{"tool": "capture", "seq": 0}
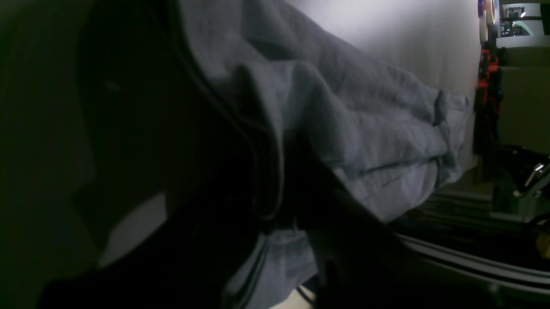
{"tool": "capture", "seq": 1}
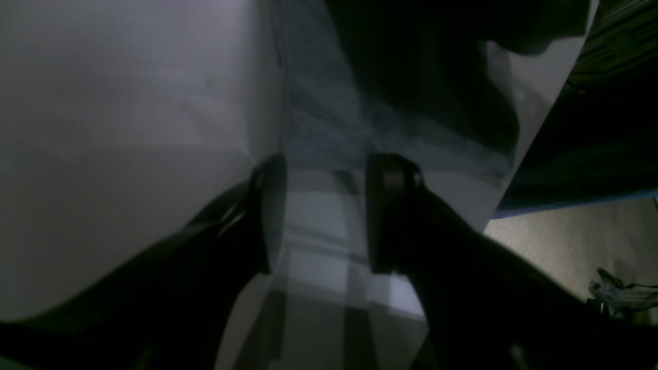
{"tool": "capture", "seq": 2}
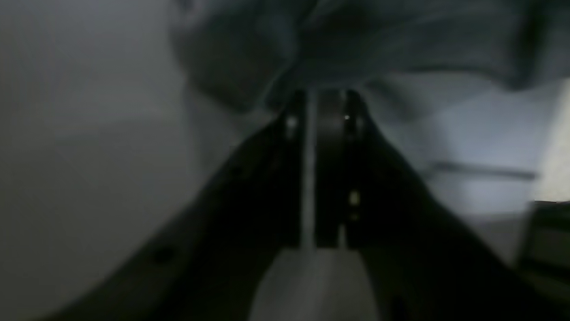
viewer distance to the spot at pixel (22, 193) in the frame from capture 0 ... 8.0cm
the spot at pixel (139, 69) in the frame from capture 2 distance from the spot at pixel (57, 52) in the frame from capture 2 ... 3.1cm
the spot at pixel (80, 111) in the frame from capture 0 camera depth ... 8.4cm
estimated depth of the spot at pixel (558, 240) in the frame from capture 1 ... 131.8cm
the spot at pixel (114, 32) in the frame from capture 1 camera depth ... 13.7cm
